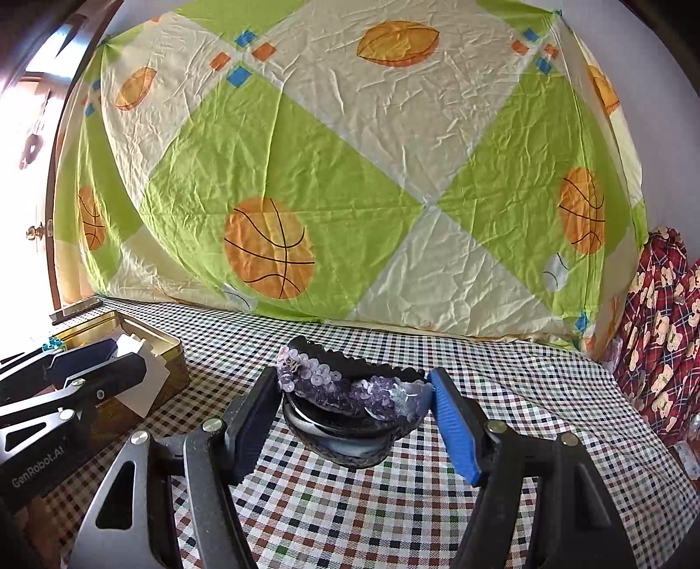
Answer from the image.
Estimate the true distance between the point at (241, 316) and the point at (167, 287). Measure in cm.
around 18.5 cm
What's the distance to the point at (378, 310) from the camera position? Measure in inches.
around 16.4 in
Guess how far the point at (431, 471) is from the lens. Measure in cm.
around 18.3 cm
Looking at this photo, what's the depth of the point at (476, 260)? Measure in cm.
around 37.8 cm
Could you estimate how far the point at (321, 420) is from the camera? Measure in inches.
around 3.9 in
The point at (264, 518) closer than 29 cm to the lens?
yes
